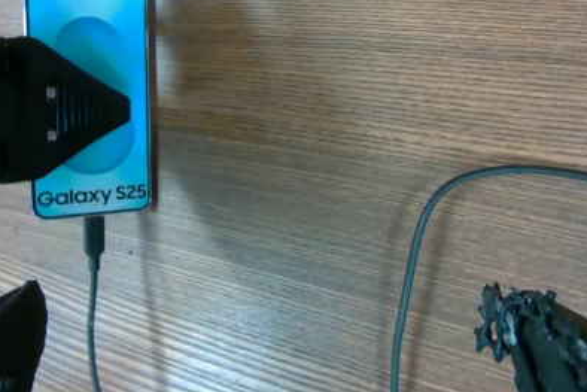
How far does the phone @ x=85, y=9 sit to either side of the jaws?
Left by 107 millimeters
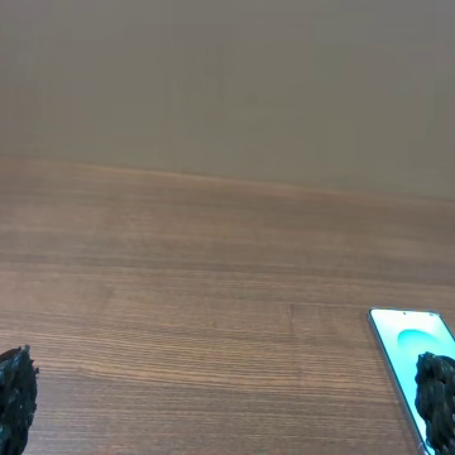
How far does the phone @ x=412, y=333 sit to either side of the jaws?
Right by 158 millimeters
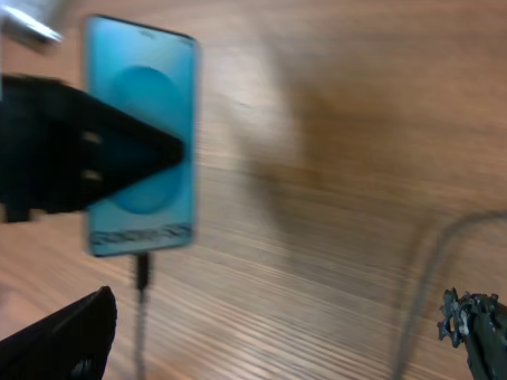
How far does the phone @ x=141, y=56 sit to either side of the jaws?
Left by 83 millimeters
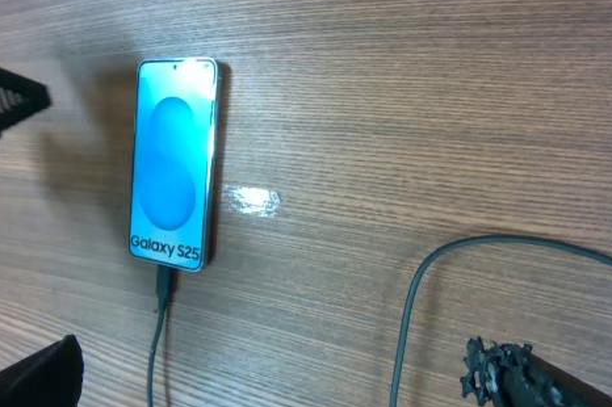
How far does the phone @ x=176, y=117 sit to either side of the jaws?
Left by 79 millimeters
